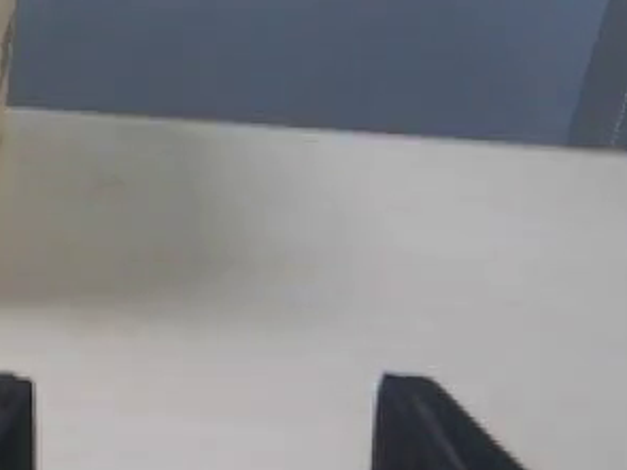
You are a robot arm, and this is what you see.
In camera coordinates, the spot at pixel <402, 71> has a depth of 98.4 cm.
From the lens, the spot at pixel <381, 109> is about 100.1 cm away.
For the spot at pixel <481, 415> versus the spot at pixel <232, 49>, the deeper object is the spot at pixel <232, 49>.
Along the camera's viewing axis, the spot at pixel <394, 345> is 50.3 cm out.
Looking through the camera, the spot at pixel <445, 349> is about 50.7 cm away.
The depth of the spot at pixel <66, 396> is 43.3 cm.
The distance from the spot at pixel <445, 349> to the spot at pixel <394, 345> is 2.4 cm.
